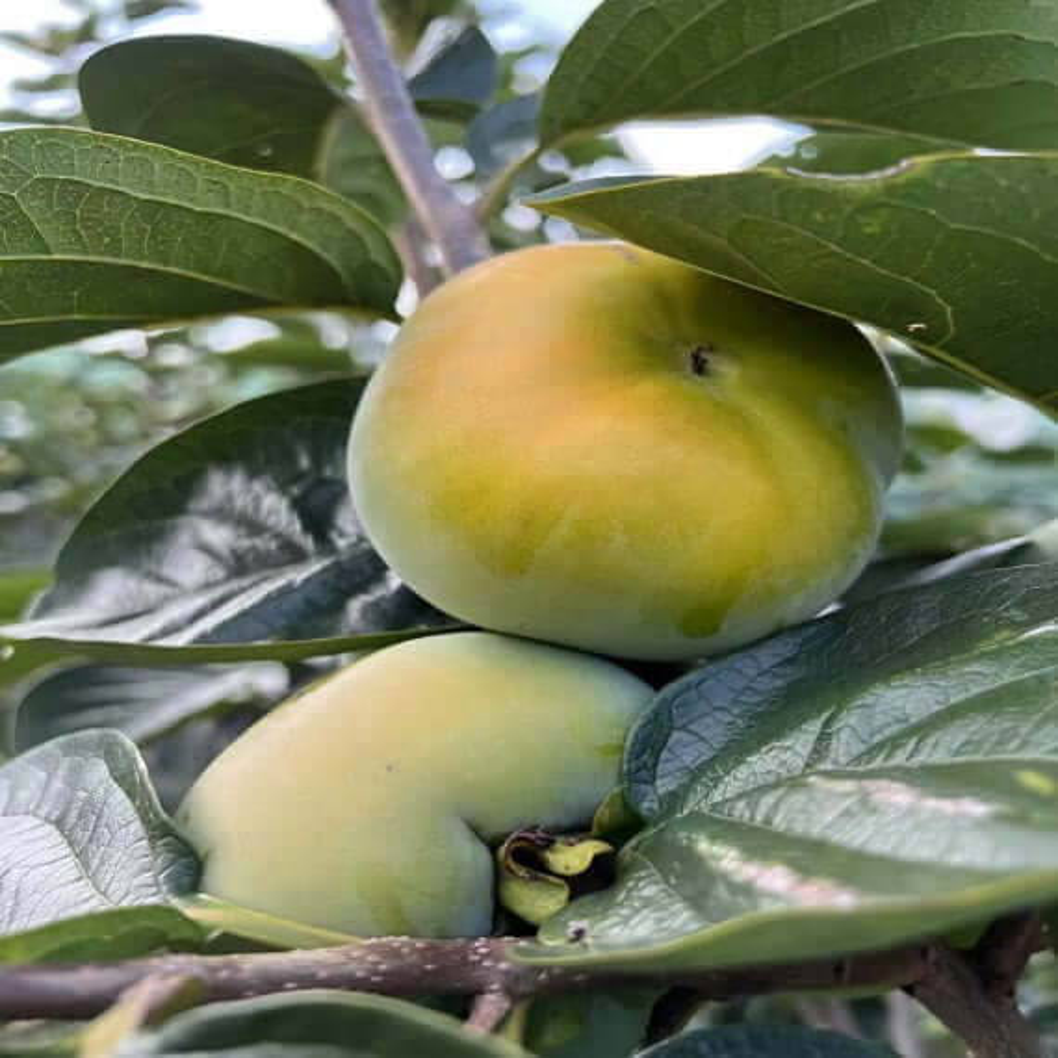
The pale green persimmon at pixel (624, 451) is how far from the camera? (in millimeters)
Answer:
The pale green persimmon at pixel (624, 451) has a depth from the camera of 278mm.
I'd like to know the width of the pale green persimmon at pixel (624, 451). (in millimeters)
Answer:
Edge to edge, the pale green persimmon at pixel (624, 451) spans 73mm.
